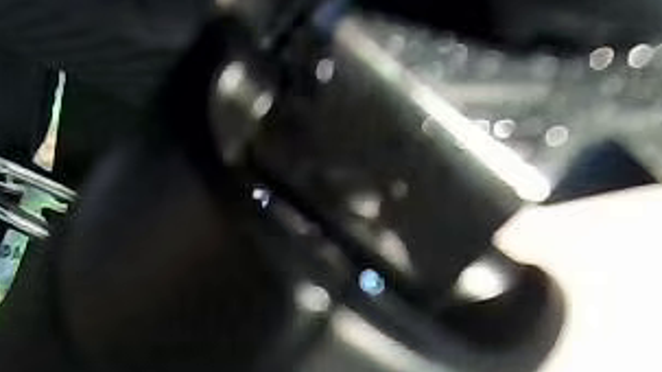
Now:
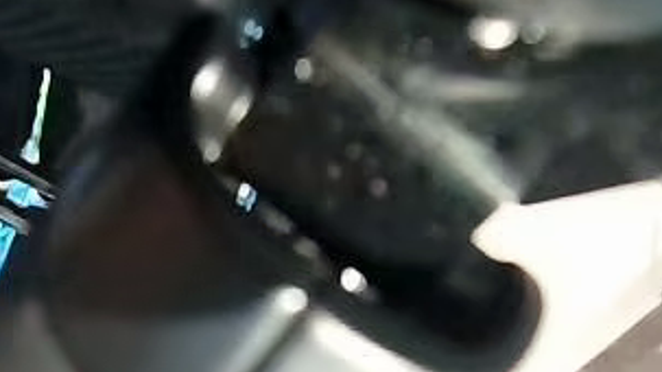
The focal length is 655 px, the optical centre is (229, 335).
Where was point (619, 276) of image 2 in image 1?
out of view
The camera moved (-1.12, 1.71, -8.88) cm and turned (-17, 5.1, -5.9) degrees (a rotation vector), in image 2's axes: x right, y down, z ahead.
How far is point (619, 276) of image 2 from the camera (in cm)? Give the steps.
In image 1: out of view, so can't triangulate
Estimated depth ≈ 103.5 cm
